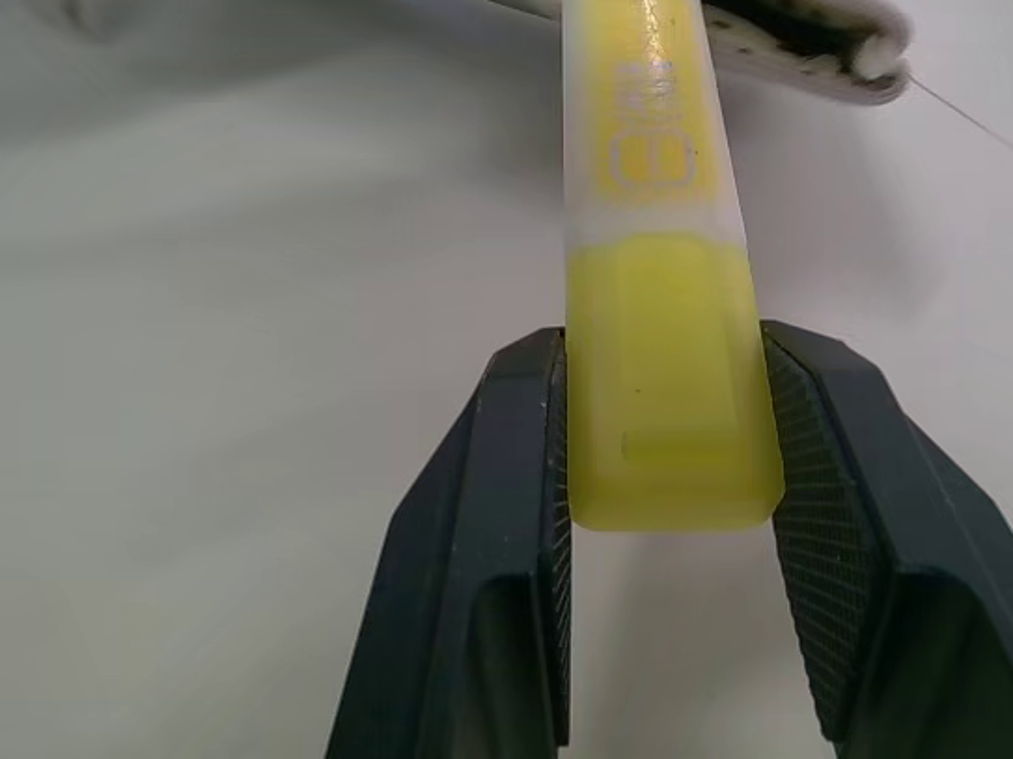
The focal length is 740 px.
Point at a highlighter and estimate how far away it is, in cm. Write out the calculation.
Pixel: (657, 291)
Edges: (567, 234), (742, 231)
Size in pixels = √((742 - 567)² + (234 - 231)²) = 175 px
Actual size ≈ 2.4 cm
Distance from the camera = focal length · actual size / size in pixels = 740 · 2.4 / 175 = 10.1 cm
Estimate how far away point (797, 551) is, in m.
0.08
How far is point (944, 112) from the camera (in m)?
0.26
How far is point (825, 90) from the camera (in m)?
0.18
